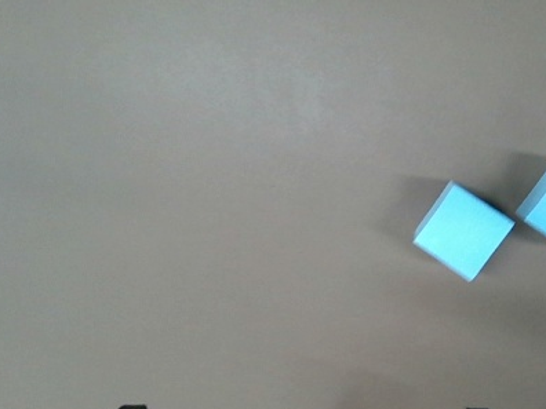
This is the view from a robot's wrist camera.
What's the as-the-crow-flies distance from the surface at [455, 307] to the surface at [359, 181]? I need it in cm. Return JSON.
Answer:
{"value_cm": 15.6}
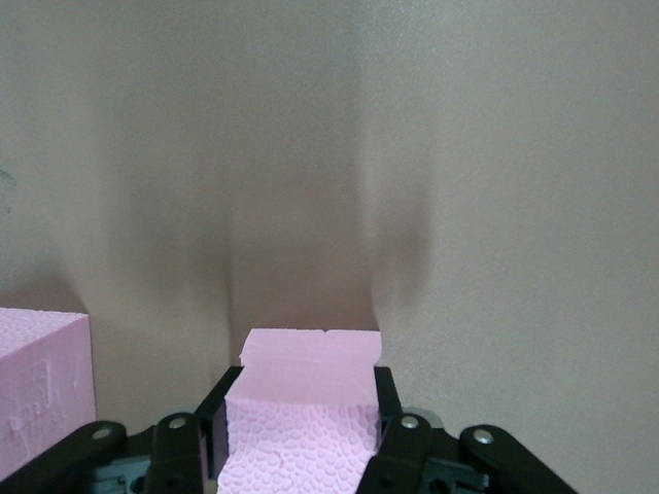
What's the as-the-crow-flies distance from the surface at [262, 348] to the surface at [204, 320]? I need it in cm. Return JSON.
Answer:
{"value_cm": 3.9}
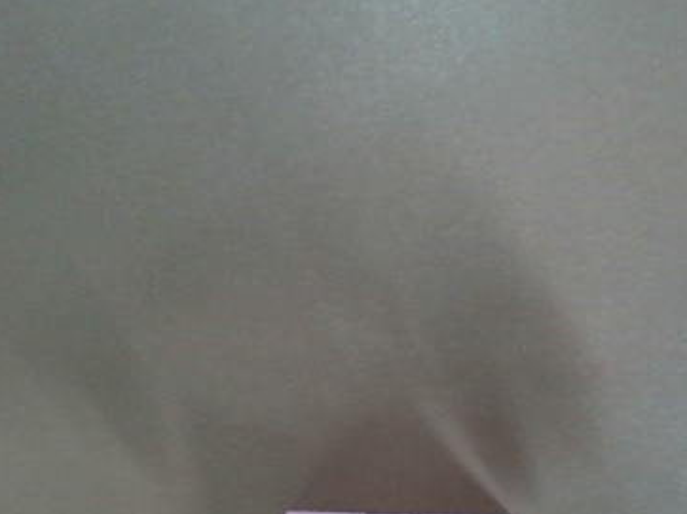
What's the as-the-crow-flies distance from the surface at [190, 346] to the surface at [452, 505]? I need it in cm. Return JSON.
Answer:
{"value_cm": 8.0}
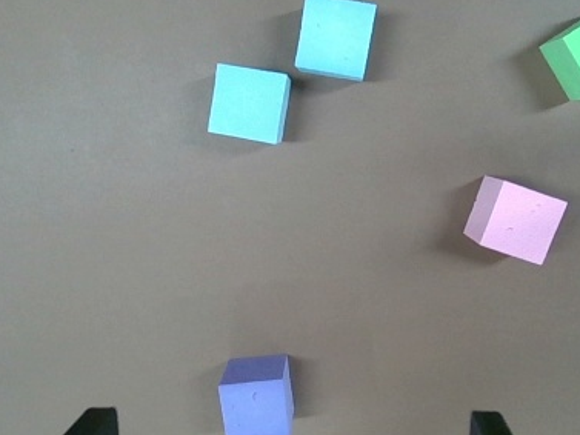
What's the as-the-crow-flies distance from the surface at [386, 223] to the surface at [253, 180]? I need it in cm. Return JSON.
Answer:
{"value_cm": 13.7}
